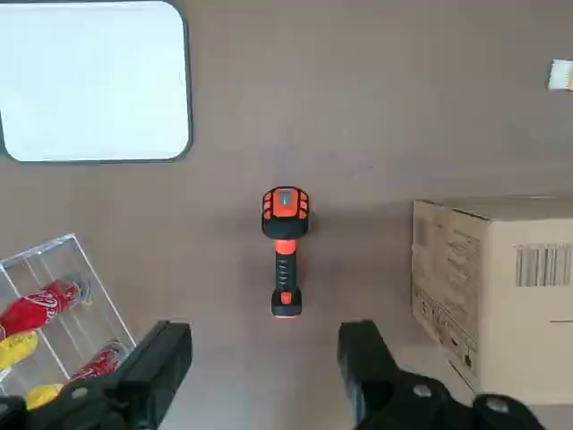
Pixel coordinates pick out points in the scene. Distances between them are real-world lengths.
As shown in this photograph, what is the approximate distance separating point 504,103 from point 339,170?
0.279 metres

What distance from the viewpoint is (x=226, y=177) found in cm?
56.9

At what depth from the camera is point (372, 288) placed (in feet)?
1.945

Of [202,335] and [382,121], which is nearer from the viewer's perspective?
[382,121]

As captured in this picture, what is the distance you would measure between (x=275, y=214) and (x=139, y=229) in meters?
0.255

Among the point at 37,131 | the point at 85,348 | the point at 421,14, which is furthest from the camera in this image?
the point at 85,348

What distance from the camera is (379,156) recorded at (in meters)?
0.558

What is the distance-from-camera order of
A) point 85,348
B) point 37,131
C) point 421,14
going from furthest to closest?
point 85,348
point 37,131
point 421,14

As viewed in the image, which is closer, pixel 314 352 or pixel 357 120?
pixel 357 120

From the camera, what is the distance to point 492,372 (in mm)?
367

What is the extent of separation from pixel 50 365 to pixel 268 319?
0.404 m

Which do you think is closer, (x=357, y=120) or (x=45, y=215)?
(x=357, y=120)

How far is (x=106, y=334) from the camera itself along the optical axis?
0.616 m

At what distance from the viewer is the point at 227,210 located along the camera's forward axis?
578 mm

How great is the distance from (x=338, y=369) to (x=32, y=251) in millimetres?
568

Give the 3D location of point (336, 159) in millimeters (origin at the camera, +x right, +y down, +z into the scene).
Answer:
(76, -96, 560)

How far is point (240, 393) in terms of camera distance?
2.073 feet

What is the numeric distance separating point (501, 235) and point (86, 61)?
630 millimetres

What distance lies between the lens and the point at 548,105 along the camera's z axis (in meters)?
0.540

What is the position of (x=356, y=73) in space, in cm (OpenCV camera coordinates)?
(10.6, -22.8, 53.9)

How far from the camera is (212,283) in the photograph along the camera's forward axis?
23.59 inches

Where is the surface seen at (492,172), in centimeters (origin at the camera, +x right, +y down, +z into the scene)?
(33.0, -7.5, 55.8)

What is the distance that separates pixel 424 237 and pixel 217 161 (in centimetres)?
34.6
